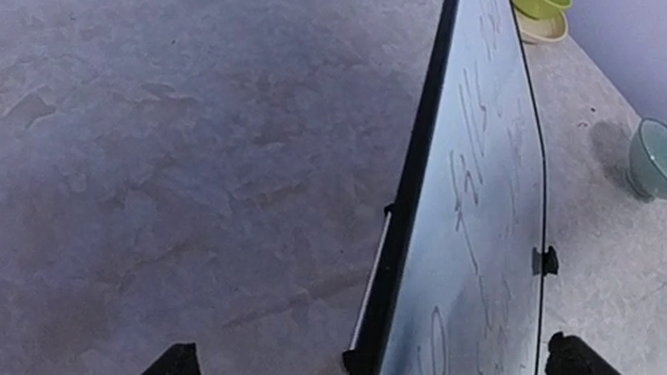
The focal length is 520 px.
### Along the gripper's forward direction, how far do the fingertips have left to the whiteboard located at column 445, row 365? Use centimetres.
3.9 cm

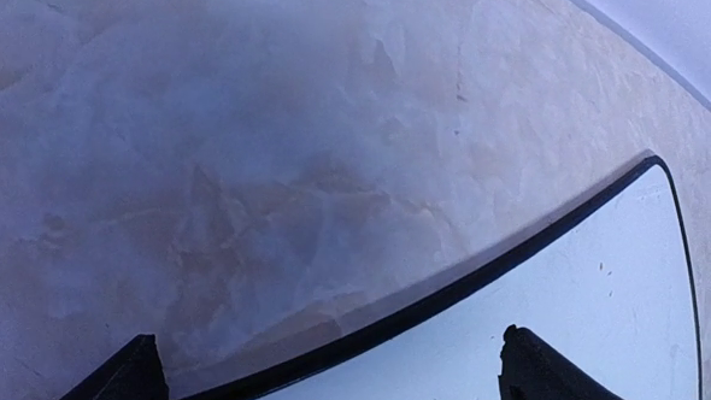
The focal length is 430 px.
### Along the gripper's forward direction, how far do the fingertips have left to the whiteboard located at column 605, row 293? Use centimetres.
6.1 cm

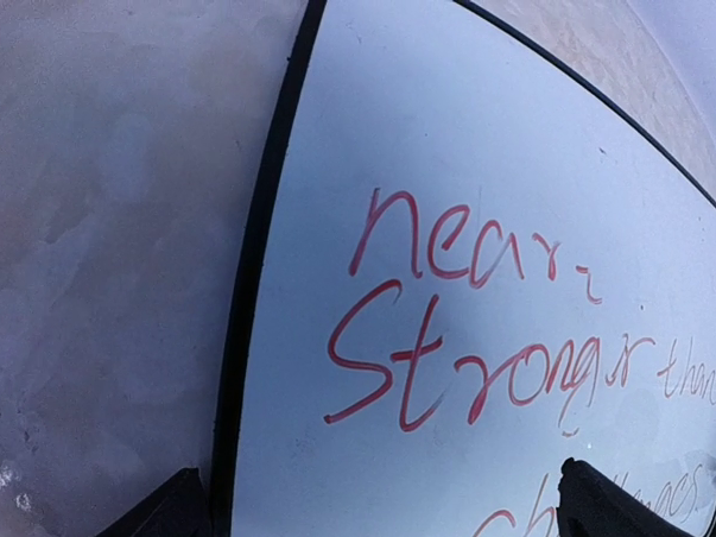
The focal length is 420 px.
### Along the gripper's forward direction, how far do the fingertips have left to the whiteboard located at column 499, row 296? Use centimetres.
6.4 cm

